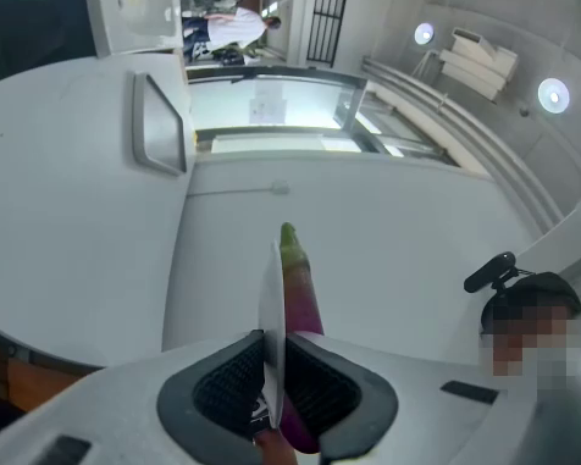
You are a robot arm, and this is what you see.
### Camera-to-surface at column 338, row 117 range?
Roughly 212.1 centimetres.

### Is the surface at column 231, row 139 located more distant from the camera compared to the surface at column 176, row 148?
Yep.

### For the surface at column 243, row 306 and the surface at column 278, row 178, whose distance to the camera is larger?
The surface at column 278, row 178.

### How far into the scene is the surface at column 249, row 115, counting from the camera?
Roughly 187.5 centimetres.

### Give me the range from the camera to the surface at column 175, row 270.
Roughly 70.6 centimetres.

